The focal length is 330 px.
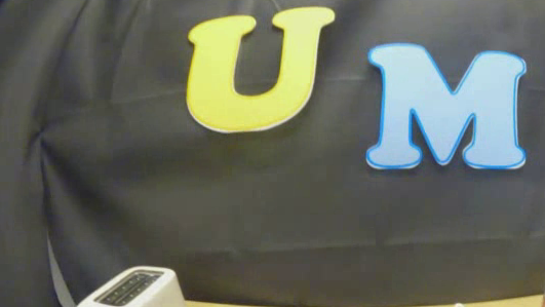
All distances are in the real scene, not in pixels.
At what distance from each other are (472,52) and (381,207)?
1.495 ft

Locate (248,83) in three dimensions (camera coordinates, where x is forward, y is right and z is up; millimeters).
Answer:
(733, -62, 176)

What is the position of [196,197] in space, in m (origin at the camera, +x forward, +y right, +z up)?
(0.762, -0.184, -0.107)

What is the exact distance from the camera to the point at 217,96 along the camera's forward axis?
2.403 ft

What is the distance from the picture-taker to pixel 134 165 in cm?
79.1

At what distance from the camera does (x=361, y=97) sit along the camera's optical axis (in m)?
0.656

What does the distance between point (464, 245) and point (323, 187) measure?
1.192 feet

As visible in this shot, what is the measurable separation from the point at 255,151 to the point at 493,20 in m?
0.651

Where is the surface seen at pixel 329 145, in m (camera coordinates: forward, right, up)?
(0.677, 0.118, 0.019)

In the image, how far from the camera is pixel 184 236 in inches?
31.03

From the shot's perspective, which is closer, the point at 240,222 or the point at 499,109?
the point at 499,109

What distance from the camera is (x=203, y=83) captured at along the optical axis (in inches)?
29.24

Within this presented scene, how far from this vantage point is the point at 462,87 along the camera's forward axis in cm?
60.3

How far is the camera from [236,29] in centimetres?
74.2

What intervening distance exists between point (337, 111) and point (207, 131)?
0.287m

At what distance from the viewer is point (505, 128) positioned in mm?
580

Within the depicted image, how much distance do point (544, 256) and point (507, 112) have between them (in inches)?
17.19

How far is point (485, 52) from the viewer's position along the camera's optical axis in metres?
0.594

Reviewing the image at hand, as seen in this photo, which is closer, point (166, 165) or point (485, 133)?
point (485, 133)

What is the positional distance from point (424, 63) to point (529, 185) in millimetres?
403
